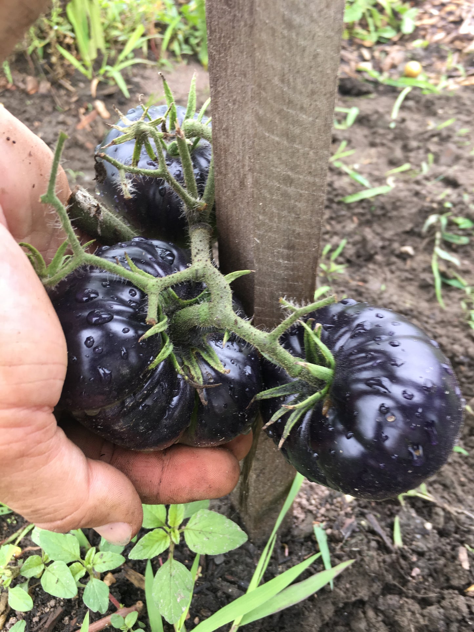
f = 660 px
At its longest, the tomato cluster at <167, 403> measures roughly 15.5 cm.
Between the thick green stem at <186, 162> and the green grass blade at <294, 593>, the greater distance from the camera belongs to the green grass blade.
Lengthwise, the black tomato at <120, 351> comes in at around 7.3 cm.
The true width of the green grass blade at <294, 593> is 0.8 cm.
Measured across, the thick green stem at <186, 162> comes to 0.4 cm.
